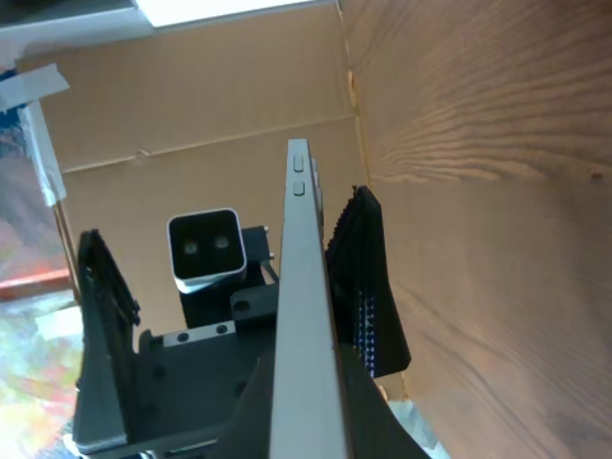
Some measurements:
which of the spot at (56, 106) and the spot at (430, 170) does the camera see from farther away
Between the spot at (430, 170) and the spot at (56, 106), the one that lies farther from the camera is the spot at (56, 106).
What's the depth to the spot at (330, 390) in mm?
The distance between the camera and the spot at (330, 390) comes out to 70 millimeters.
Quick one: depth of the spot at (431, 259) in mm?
The spot at (431, 259) has a depth from the camera of 569 millimeters.
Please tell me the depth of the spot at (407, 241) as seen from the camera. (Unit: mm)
The camera is separated from the spot at (407, 241) by 663 millimeters.
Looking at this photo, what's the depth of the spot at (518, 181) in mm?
Along the camera's viewing axis, the spot at (518, 181) is 342 millimeters out.
